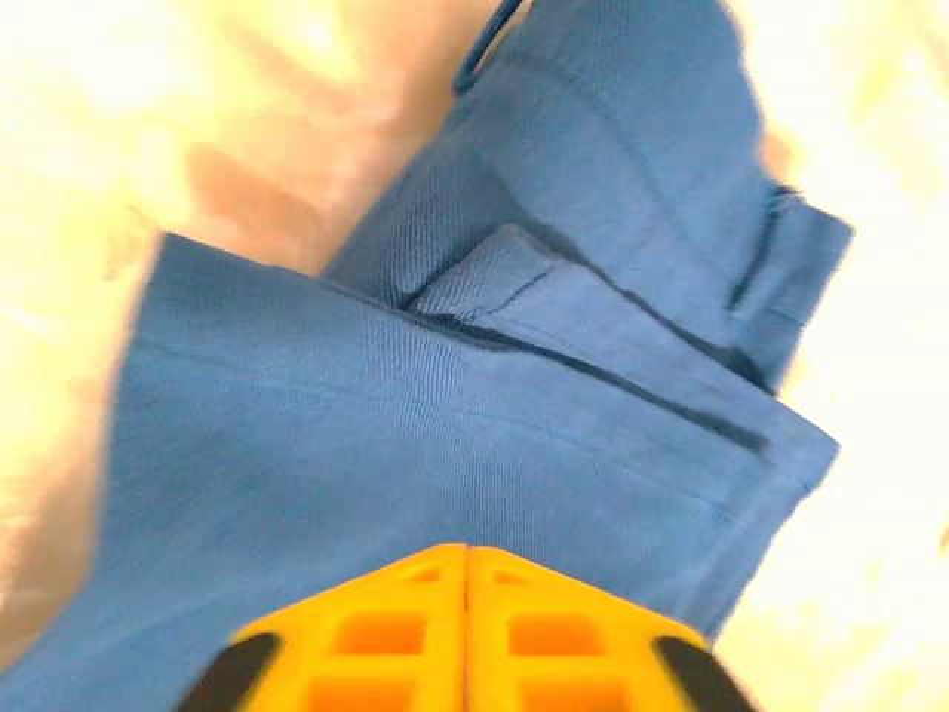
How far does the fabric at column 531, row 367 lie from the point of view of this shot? It's about 17.1 cm away.
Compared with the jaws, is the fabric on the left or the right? That's right.
